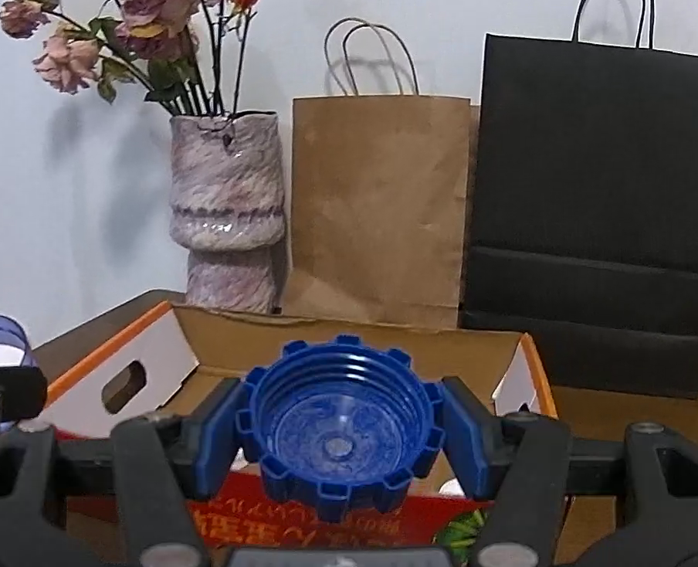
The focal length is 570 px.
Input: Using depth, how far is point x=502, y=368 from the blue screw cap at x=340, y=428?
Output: 37.8 cm
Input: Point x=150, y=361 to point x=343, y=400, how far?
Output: 36.8 cm
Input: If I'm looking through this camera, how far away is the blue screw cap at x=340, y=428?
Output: 13.8 cm
